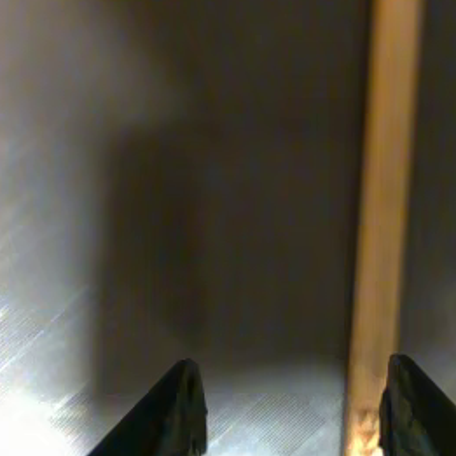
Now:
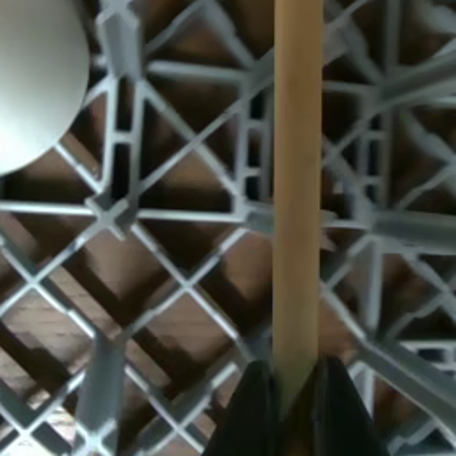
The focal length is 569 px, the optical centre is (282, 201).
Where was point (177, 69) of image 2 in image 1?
out of view
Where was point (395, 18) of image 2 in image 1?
out of view
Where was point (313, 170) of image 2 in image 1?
moved
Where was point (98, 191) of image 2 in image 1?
out of view
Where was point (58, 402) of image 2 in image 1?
out of view
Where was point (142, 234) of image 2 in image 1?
out of view
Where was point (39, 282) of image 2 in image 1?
out of view
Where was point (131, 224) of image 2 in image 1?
out of view
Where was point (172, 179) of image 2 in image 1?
out of view
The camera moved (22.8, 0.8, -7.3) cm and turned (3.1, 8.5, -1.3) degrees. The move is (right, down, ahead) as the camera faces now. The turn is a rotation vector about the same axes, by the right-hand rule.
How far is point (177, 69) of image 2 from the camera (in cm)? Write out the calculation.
Match in image 1: out of view, so can't triangulate
Depth by eye ≈ 21.2 cm
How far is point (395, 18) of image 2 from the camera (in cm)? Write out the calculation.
Match in image 1: out of view, so can't triangulate
Depth by eye ≈ 23.3 cm
